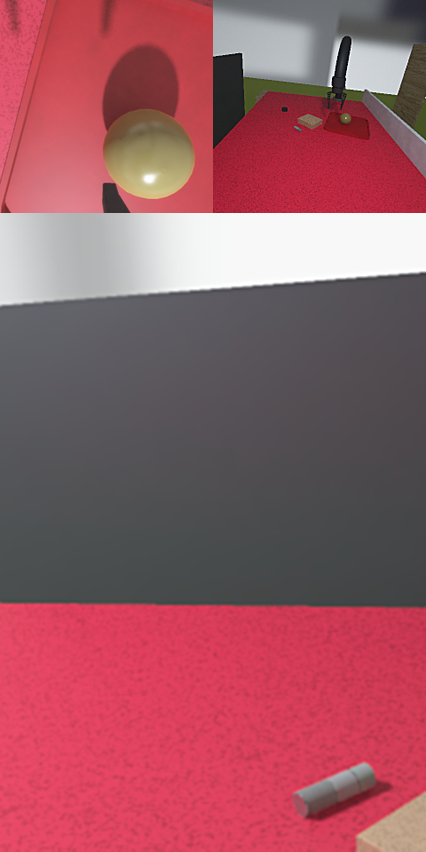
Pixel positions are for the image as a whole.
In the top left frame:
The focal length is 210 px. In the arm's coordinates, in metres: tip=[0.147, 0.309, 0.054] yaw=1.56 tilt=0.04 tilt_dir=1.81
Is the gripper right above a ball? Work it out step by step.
Ball: at (148, 154)
Going straight down, the gripper lands at: (56, 139)
Gap right in the image ≈ 0.065 m
Gap up in the image ≈ 0.011 m, after correcting for the viewing angle (in raw pixels, the point is below the landing spot)
Image right, in the arm's axes = (cos(yaw), sin(yaw)) = (cos(1.56), sin(1.56)) = (0.011, 1.000)
Image up, in the arm's axes = (-sin(yaw), cos(yaw)) = (-1.000, 0.011)
Move = gap right × image right + gap up × image up = 0.065 × (0.011, 1.000) + 0.011 × (-1.000, 0.011) = (-0.010, 0.065) m
Target = tip + move = (0.147, 0.309) + (-0.010, 0.065) = (0.137, 0.374) m
Length of the move = √((-0.010)² + 0.065²) = 0.066 m
Lined up (within 0.02 m)? 0.066 ≥ 0.02, so no
